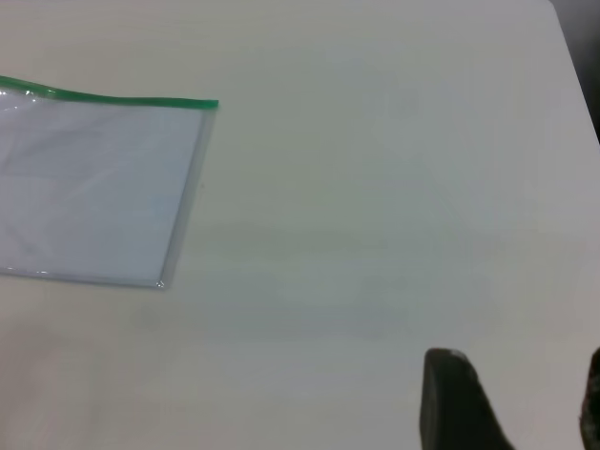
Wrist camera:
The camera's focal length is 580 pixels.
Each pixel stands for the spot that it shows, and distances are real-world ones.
range point (447, 112) to point (261, 317): 11.1 inches
straight-line distance point (279, 186) to point (27, 113): 11.0 inches
closer one (point (261, 317), point (27, 113)): Point (261, 317)
